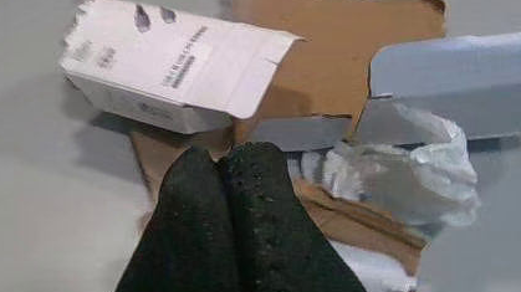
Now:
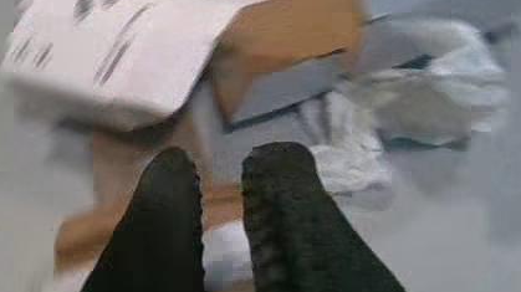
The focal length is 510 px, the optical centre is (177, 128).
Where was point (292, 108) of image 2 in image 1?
[294, 155]
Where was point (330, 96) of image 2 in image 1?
[329, 153]
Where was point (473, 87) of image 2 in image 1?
[446, 180]
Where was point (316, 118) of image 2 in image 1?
[312, 170]
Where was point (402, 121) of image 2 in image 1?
[387, 195]
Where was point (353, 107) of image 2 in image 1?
[346, 169]
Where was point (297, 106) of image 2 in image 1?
[299, 154]
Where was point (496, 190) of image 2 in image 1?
[448, 279]
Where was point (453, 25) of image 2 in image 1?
[442, 121]
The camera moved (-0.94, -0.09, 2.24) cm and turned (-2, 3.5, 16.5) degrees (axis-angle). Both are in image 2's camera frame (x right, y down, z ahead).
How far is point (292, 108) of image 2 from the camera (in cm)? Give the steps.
Same point in image 1: (294, 155)
Lens distortion: small
Corrected for the turn = (294, 155) rotated by (2, -3.5, -16.5) degrees = (262, 108)
Parallax in x = 262 - 292 = -30 px
Pixels from centre = 262 - 177 = 85 px
Depth = (focal length × move right - pixels from centre × move ahead) / parallax = (510 × (-0.94) - 85 × 2.24) / (-30) = (-479.4 - 190.4) / (-30) = -669.8 / (-30) = 22.3 cm
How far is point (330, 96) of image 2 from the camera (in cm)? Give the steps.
Same point in image 1: (329, 153)
Lens distortion: small
Corrected for the turn = (329, 153) rotated by (2, -3.5, -16.5) degrees = (294, 96)
Parallax in x = 294 - 330 = -36 px
Pixels from centre = 294 - 177 = 117 px
Depth = (focal length × move right - pixels from centre × move ahead) / parallax = (510 × (-0.94) - 117 × 2.24) / (-36) = (-479.4 - 262.08) / (-36) = -741.48 / (-36) = 20.6 cm
